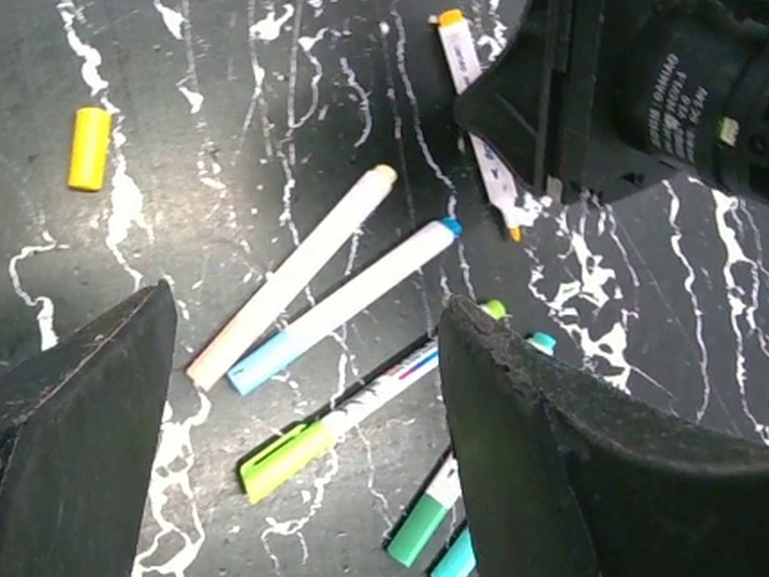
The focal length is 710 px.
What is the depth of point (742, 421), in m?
0.380
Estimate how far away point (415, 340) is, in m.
0.319
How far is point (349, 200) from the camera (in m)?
0.306
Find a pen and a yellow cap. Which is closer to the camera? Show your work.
Pen: at (437, 236), depth ≈ 31.5 cm
Yellow cap: at (94, 123), depth ≈ 27.0 cm
Depths: 27.0 < 31.5
Answer: yellow cap
